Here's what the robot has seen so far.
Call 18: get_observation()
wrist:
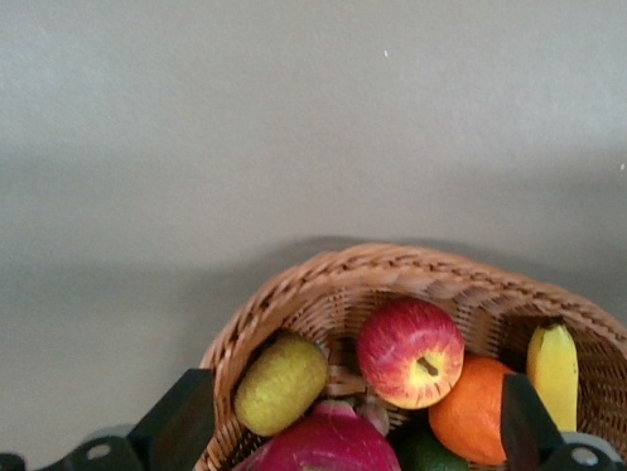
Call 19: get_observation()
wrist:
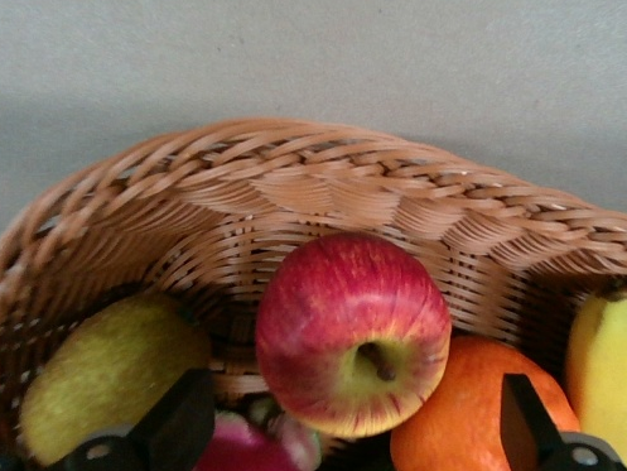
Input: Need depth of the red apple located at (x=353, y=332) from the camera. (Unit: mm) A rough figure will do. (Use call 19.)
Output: 157
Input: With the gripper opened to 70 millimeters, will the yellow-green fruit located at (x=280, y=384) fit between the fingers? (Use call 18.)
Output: yes
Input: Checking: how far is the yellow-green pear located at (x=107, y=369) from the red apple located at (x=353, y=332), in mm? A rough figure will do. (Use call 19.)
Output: 83
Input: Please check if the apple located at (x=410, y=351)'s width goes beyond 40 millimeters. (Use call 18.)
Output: yes
